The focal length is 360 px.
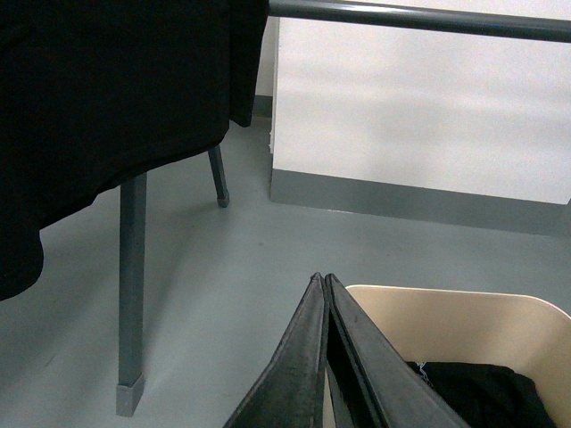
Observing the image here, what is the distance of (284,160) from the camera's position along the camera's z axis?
116.9cm

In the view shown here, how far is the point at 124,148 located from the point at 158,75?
0.273 ft

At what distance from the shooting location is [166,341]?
28.27 inches

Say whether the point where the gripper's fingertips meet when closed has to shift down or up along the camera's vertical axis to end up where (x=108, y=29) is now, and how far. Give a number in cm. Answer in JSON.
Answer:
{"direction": "up", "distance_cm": 18.4}

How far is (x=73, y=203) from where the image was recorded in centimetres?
32.3

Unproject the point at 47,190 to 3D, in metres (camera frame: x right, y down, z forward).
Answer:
(-0.197, -0.024, 0.293)

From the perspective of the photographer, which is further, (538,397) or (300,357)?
(538,397)

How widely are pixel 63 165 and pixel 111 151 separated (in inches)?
2.25

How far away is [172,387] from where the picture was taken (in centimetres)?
63.8

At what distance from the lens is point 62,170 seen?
0.301 meters

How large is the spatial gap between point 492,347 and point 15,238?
68.7 cm

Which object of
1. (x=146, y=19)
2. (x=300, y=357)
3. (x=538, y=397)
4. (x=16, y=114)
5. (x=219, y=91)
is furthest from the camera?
(x=538, y=397)

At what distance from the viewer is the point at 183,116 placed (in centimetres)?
40.7

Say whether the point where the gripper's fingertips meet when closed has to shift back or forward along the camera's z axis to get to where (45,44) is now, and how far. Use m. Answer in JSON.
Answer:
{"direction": "forward", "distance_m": 0.161}

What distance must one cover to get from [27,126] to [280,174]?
0.952m

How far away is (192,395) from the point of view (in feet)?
2.058

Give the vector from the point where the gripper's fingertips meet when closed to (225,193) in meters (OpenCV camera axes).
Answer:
(-0.202, -0.103, 1.053)

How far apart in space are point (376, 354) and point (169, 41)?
381 mm

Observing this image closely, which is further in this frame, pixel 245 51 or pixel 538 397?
pixel 538 397

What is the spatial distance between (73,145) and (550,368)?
708mm

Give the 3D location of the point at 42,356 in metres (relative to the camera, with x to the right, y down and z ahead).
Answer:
(-0.462, 0.261, 0.671)

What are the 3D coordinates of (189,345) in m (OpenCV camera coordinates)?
(-0.192, 0.254, 0.713)

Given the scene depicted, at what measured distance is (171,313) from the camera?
781mm

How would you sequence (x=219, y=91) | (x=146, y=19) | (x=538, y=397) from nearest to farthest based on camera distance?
(x=146, y=19), (x=219, y=91), (x=538, y=397)

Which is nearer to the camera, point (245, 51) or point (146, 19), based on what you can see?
point (146, 19)

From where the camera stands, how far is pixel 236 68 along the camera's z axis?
0.465m

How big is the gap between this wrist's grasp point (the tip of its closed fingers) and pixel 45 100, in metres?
0.282
